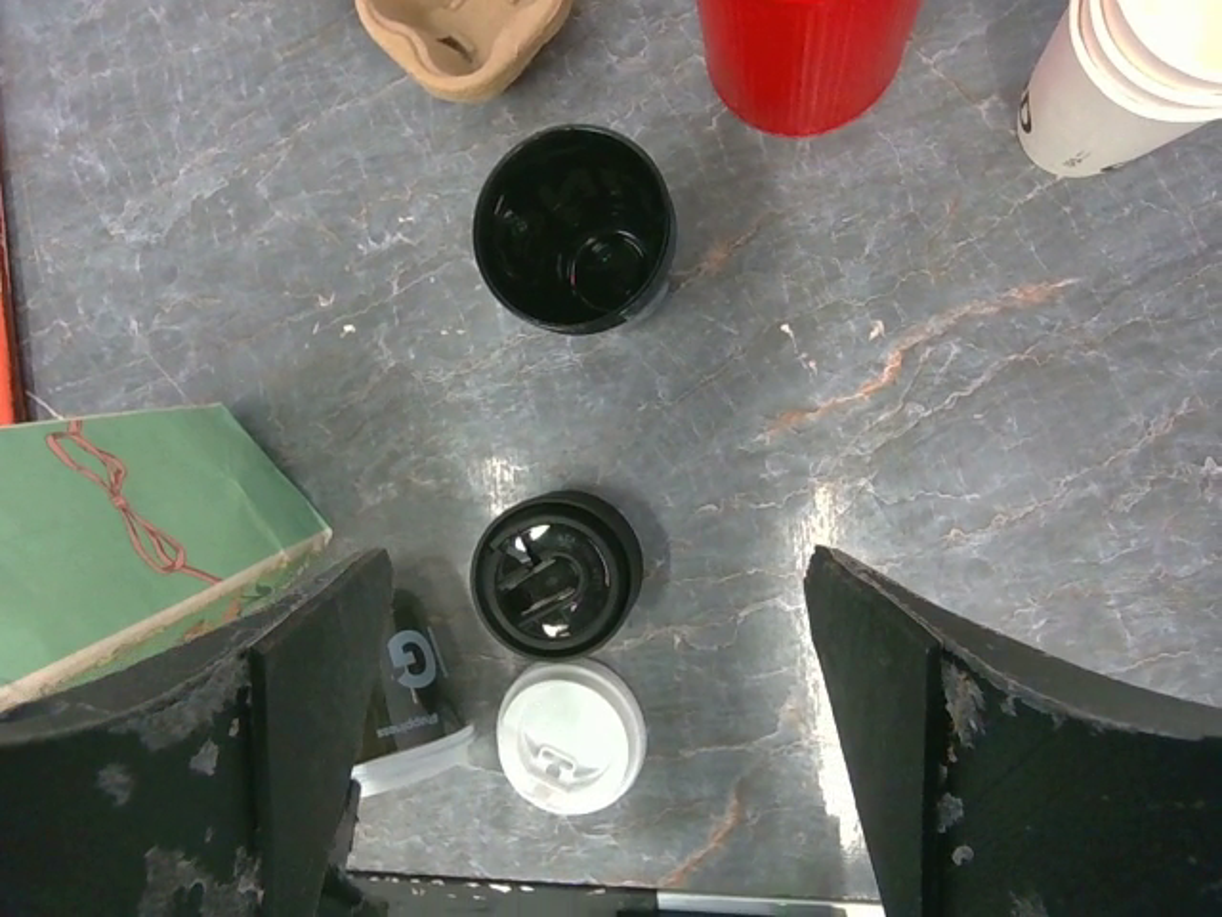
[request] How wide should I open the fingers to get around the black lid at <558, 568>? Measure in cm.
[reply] 9.2cm, roughly.
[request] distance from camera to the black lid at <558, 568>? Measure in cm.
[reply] 39.4cm from the camera.
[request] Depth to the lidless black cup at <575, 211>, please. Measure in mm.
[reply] The camera is 382mm from the lidless black cup at <575, 211>.
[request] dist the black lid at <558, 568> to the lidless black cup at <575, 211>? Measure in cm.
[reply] I get 18.5cm.
